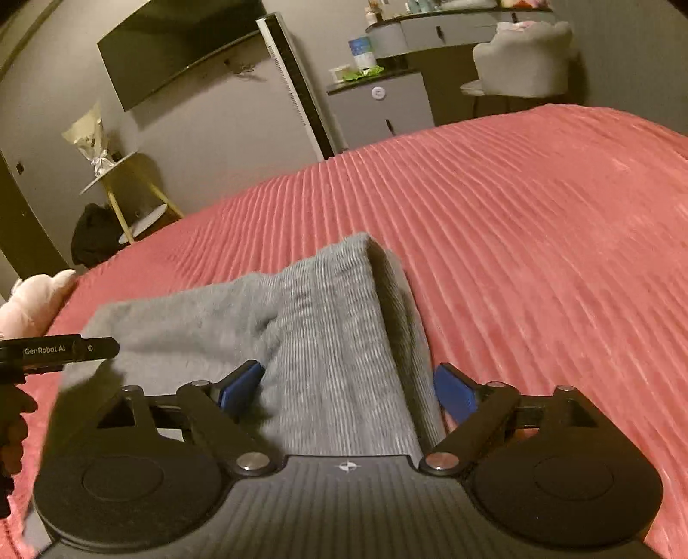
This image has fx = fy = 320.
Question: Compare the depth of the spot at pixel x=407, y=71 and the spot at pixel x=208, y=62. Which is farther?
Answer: The spot at pixel x=208, y=62.

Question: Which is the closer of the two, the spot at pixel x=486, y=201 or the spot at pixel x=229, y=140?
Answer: The spot at pixel x=486, y=201.

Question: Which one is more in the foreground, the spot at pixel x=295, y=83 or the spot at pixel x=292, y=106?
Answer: The spot at pixel x=295, y=83.

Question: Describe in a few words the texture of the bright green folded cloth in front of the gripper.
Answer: The cloth is grey, not green; it looks ribbed.

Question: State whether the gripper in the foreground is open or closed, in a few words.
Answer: It is open.

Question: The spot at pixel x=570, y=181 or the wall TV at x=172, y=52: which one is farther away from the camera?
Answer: The wall TV at x=172, y=52.

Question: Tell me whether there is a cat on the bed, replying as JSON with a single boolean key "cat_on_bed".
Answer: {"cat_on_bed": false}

